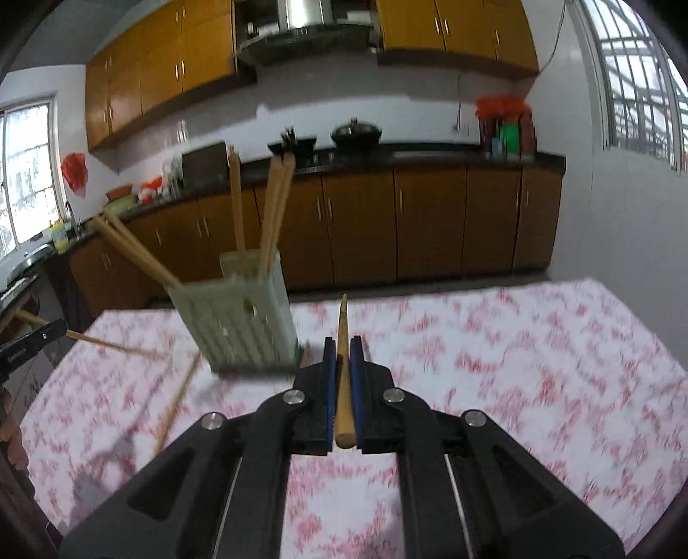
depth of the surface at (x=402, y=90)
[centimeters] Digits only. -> 151.4
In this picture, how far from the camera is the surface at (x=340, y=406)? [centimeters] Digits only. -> 8.0
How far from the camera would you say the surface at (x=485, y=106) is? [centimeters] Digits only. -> 140.5
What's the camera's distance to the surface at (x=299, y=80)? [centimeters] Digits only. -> 149.7
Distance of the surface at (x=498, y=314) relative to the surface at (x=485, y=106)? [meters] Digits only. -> 1.856
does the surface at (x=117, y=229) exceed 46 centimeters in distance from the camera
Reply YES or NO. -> NO
